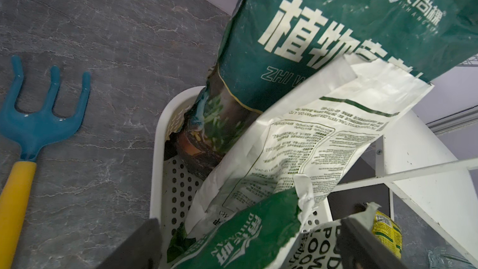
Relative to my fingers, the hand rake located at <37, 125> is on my left.
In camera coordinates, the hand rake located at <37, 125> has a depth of 24 centimeters.
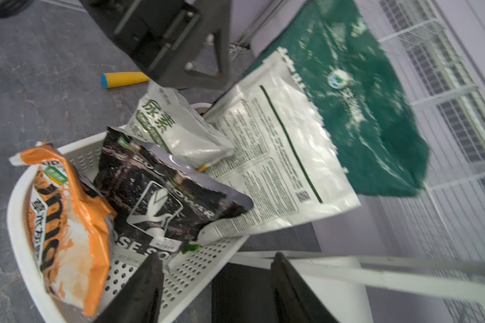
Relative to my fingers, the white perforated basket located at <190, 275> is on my left.
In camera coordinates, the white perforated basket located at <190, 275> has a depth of 30 centimeters.
